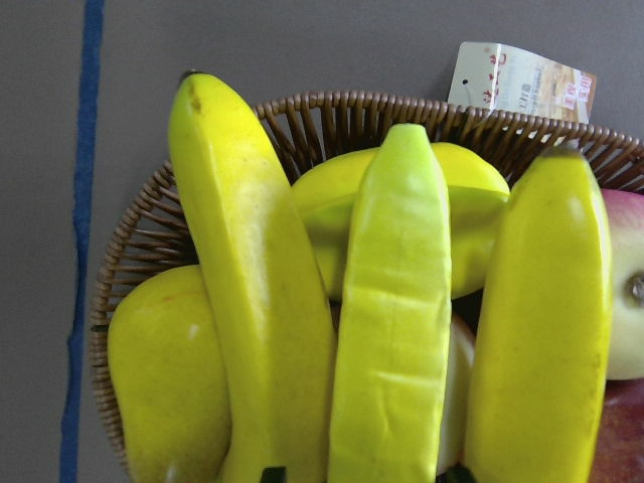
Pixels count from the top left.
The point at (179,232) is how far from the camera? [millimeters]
It's roughly 218 mm from the lens.
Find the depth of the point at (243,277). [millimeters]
151 mm or so.
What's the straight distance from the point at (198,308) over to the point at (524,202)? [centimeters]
Best guess: 12.0 cm.
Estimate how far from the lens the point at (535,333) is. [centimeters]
14.3 cm from the camera.
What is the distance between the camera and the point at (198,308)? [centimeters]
Somewhere near 17.3 cm.
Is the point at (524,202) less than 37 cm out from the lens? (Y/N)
Y
